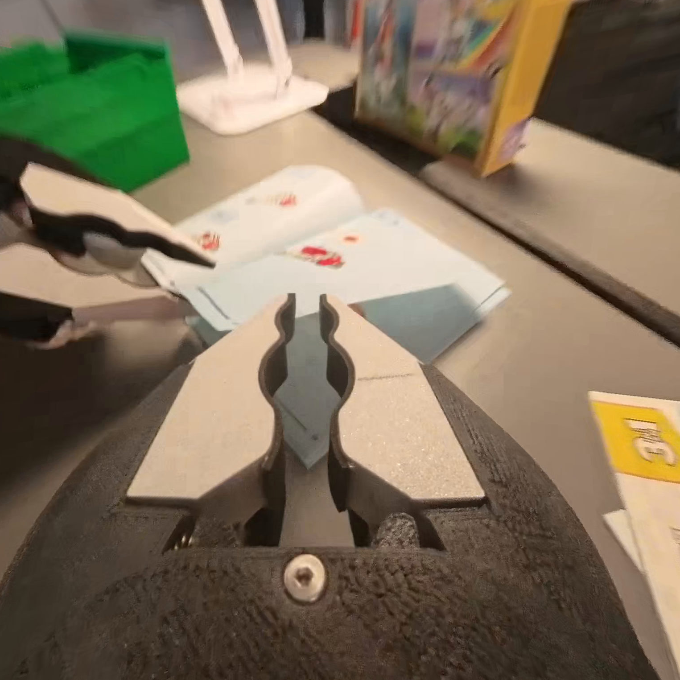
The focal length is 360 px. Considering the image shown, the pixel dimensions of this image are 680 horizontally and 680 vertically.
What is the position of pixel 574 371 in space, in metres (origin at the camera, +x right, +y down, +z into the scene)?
(0.125, 0.016, 0.208)

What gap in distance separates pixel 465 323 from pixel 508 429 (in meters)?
0.067

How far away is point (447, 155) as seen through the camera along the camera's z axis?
1.153 ft

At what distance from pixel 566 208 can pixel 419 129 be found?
160mm

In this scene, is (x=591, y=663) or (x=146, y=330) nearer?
(x=591, y=663)

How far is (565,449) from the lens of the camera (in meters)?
0.181

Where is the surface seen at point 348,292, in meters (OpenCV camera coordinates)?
(0.004, -0.029, 0.217)

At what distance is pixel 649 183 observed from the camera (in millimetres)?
318

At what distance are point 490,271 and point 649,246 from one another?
115mm

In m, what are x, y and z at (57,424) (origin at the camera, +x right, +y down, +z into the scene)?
(-0.162, 0.047, 0.192)

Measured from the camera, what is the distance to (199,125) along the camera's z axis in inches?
17.68

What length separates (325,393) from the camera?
19.8cm

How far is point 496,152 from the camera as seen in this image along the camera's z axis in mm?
325

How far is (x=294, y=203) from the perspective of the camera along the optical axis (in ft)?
0.976

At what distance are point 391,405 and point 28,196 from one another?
202mm

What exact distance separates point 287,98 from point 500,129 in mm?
308

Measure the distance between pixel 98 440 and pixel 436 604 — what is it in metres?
0.199

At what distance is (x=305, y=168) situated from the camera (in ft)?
1.119

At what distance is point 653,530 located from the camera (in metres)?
0.159

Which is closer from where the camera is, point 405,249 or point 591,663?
point 591,663
